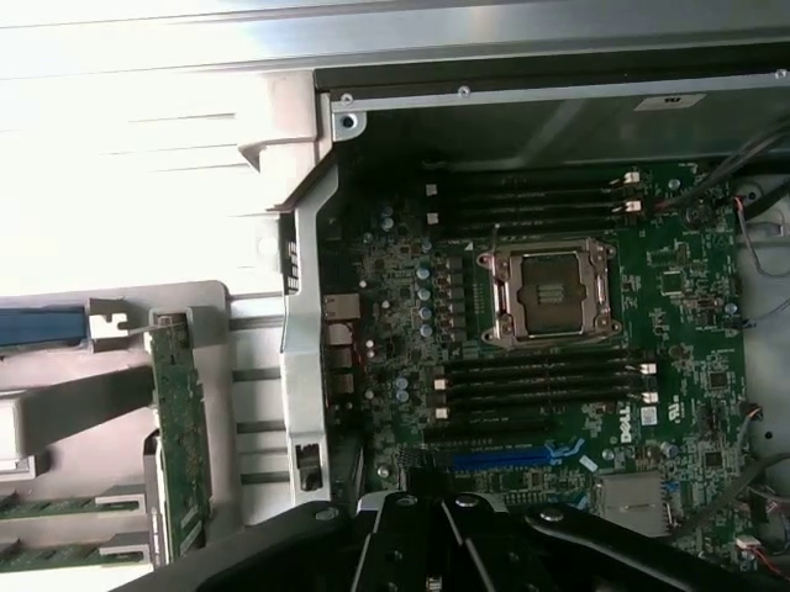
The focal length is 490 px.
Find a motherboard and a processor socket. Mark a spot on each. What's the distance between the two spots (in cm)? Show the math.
Motherboard: at (533, 339), depth ≈ 35.2 cm
Processor socket: at (549, 286), depth ≈ 35.2 cm
Gap in the image plane ≈ 4.0 cm
Depth gap = 35.2 − 35.2 = 0.0 cm
Total distance = √(gap in the image plane² + depth gap²) = √(4.0² + 0.0²) = 4.0 cm
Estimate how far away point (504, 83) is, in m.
0.21
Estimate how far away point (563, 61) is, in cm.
21.6
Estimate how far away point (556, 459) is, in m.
0.34
